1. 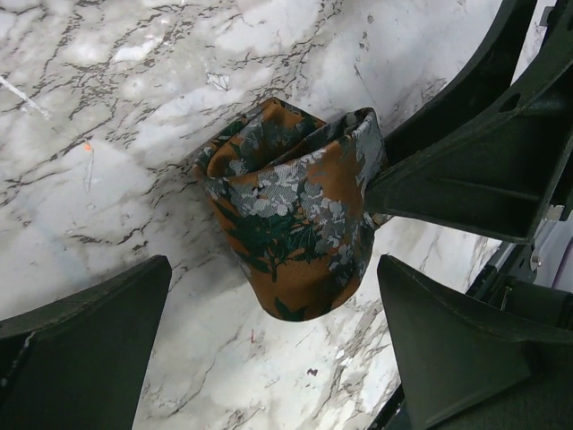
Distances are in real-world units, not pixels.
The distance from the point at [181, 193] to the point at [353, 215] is 0.078 m.
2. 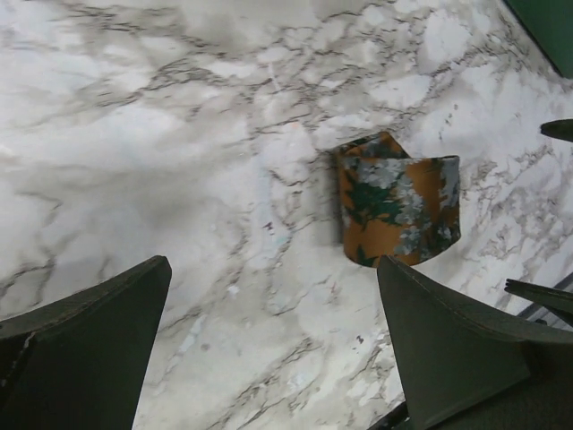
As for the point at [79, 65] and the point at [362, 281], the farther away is the point at [362, 281].
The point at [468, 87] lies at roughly 0.336 m from the camera.
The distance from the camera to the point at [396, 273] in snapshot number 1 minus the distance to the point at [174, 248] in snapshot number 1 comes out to -0.035 m.
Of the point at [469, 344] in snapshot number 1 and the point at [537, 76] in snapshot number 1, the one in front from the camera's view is the point at [469, 344] in snapshot number 1.
